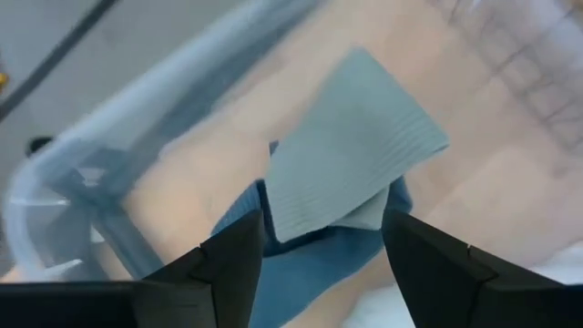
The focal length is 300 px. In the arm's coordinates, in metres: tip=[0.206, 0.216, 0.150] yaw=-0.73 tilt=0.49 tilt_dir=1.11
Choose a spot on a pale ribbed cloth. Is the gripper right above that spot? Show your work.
Pale ribbed cloth: pixel (367, 133)
Going straight down, the gripper lands at: (331, 210)
Error right in the image ≈ 0.025 m
Error up in the image ≈ 0.048 m
Image right, in the arm's axes = (cos(yaw), sin(yaw)) = (cos(-0.73), sin(-0.73)) = (0.745, -0.667)
Image up, in the arm's axes = (-sin(yaw), cos(yaw)) = (0.667, 0.745)
Move = error right · image right + error up · image up = 0.025 · (0.745, -0.667) + 0.048 · (0.667, 0.745) = (0.051, 0.019) m
Goal = tip + move = (0.206, 0.216) + (0.051, 0.019) = (0.257, 0.235) m
Distance to move = √(0.051² + 0.019²) = 0.054 m
Lined up (within 0.02 m)? 0.054 ≥ 0.02, so no
